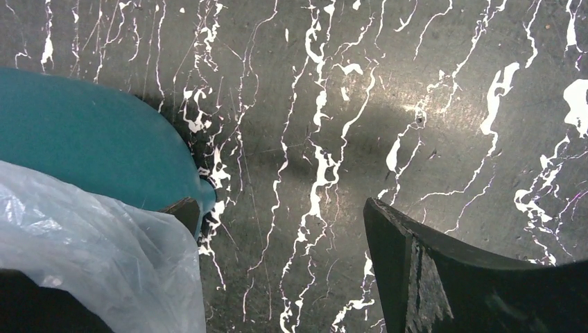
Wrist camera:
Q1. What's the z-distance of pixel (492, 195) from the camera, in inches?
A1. 9.1

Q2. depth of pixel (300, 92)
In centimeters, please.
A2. 25.6

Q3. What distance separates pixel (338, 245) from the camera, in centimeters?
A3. 27.1

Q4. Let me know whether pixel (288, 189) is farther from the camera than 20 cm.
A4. yes

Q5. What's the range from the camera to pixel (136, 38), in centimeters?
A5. 28.7

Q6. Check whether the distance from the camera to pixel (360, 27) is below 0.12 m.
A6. no

